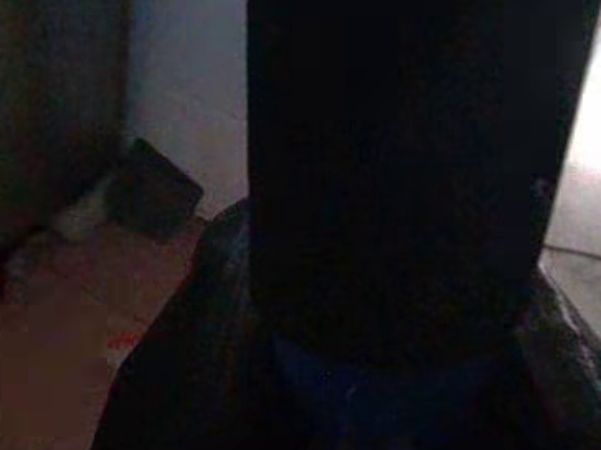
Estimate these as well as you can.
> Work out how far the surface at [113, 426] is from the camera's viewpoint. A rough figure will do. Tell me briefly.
Estimated at 0.06 meters.
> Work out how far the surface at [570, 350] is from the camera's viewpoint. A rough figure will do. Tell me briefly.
Estimated at 0.07 meters.
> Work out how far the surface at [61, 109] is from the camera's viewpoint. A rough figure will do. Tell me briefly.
Estimated at 1.04 meters.
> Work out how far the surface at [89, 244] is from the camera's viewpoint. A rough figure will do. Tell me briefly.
Estimated at 1.21 meters.
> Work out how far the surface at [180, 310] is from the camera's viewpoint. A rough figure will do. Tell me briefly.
Estimated at 0.07 meters.
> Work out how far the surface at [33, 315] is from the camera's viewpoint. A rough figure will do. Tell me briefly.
Estimated at 1.06 meters.
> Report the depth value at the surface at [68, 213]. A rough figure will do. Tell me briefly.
1.19 meters from the camera.
